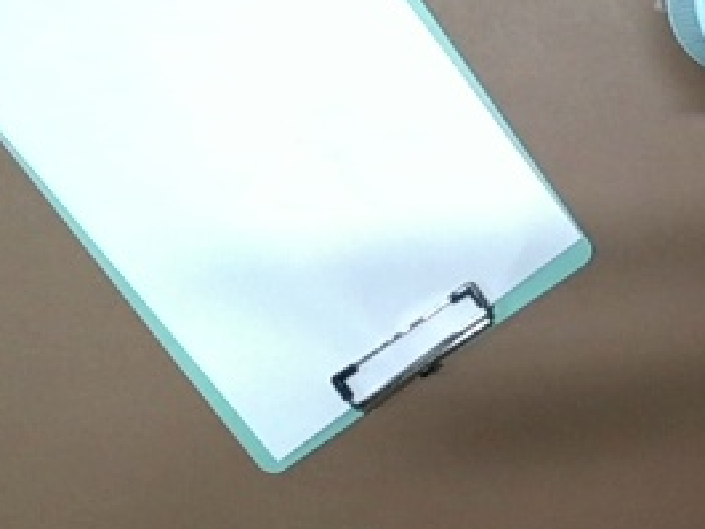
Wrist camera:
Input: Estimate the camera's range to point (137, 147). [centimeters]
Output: 56.9cm.
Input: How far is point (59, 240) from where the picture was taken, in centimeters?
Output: 58.6cm.
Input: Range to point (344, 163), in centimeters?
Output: 55.2cm.
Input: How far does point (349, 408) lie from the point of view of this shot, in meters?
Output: 0.574m.
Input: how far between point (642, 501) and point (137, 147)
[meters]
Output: 0.335m.
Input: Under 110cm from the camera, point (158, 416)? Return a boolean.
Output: True
